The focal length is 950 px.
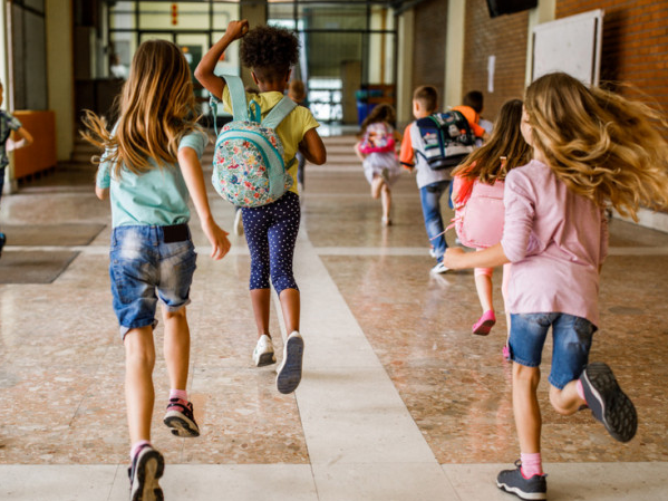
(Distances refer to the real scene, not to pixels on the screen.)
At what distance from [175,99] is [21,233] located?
21.7ft

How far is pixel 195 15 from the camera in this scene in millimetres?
24896

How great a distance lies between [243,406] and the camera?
12.8 feet

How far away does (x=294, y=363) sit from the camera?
374 centimetres

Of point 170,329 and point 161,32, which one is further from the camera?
point 161,32

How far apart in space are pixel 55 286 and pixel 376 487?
13.1 ft

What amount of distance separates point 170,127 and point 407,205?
9.10 metres

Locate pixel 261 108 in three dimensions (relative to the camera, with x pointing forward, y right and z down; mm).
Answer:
(3804, -292, -567)

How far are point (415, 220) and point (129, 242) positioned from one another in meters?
7.59

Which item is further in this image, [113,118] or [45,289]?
[45,289]

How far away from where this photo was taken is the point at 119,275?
2943 mm

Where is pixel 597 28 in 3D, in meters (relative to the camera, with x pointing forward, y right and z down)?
(10.66, 2.87, -2.42)

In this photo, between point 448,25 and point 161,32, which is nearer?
point 448,25

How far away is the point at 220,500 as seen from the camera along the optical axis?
9.66 ft

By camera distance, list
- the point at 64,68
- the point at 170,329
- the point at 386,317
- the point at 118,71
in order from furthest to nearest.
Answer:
the point at 118,71, the point at 64,68, the point at 386,317, the point at 170,329

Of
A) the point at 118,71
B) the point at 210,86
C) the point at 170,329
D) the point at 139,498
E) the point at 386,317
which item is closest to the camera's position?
the point at 139,498

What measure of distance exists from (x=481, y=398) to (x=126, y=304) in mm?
1793

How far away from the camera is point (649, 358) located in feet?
15.9

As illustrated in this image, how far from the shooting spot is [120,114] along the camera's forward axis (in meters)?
2.94

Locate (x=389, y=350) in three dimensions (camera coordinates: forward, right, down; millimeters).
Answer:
(4873, 283, 514)

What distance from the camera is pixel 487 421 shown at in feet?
12.5

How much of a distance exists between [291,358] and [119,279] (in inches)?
39.1

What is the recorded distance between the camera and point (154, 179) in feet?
9.69
